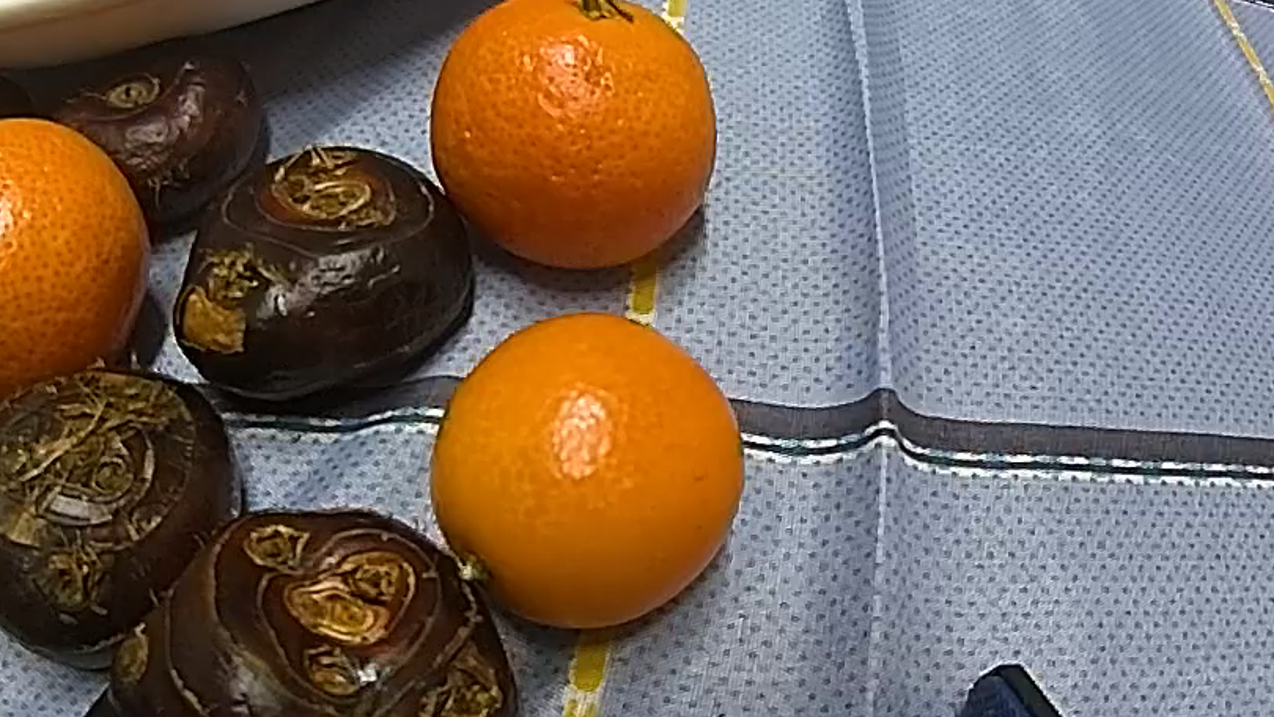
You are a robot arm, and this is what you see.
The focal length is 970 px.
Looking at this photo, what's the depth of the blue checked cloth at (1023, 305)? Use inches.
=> approximately 5.9 in
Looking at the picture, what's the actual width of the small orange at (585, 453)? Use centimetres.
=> approximately 3.4 cm
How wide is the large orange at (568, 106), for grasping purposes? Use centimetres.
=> approximately 4.4 cm
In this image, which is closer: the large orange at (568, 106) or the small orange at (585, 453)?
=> the small orange
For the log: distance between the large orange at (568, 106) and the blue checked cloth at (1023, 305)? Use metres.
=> approximately 0.083 m
